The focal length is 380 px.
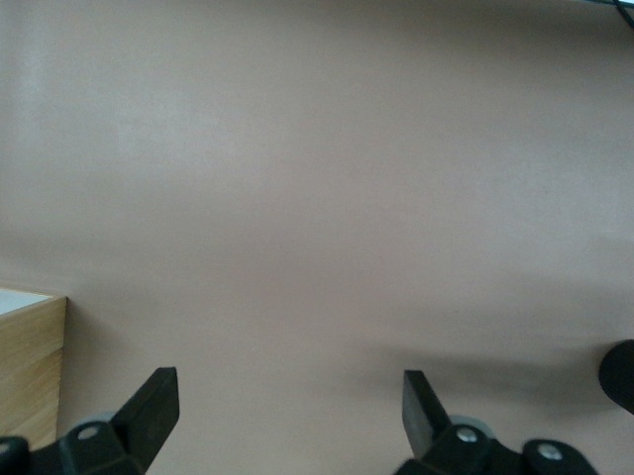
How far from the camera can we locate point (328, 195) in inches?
20.11

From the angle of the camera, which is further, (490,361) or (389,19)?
(490,361)

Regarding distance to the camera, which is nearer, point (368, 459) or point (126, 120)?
point (126, 120)

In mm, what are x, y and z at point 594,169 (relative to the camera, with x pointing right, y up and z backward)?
(360, 91, -497)

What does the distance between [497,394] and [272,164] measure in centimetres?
44.3

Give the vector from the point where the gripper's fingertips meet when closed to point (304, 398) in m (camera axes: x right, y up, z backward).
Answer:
(-0.010, -0.166, -0.376)

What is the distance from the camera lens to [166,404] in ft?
0.457

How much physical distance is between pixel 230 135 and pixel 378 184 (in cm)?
20.7

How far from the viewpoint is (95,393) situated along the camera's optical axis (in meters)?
0.552

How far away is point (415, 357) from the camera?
0.529 m

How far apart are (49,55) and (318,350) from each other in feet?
1.763

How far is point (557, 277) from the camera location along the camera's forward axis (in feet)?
1.679

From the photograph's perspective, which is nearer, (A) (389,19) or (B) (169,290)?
(A) (389,19)

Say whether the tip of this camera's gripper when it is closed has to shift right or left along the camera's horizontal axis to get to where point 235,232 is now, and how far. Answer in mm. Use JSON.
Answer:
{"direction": "left", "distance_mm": 103}

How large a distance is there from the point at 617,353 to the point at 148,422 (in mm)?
606

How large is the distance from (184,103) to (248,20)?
0.135 m

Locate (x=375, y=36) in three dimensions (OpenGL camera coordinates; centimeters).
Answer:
(7.2, 26.0, -48.8)

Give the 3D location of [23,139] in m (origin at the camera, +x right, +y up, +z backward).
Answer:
(-0.404, 0.137, -0.518)

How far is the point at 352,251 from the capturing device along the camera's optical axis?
20.36 inches

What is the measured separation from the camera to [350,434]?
0.543 m

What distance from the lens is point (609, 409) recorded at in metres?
0.527

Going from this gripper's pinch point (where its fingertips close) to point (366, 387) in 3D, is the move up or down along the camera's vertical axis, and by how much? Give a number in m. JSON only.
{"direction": "down", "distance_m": 0.148}

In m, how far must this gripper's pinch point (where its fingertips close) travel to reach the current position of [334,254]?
0.358

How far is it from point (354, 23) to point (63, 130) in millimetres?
412

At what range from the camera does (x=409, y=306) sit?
52.2 cm
